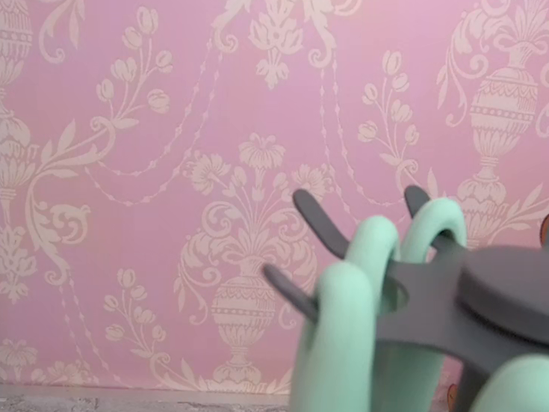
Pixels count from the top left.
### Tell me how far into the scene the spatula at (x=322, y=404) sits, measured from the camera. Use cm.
7.0 cm

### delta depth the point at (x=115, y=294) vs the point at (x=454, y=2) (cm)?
9.1 cm

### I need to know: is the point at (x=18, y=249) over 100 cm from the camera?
No

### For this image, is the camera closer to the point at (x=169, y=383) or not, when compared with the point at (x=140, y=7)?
No

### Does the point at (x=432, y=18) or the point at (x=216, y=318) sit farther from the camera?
The point at (x=216, y=318)

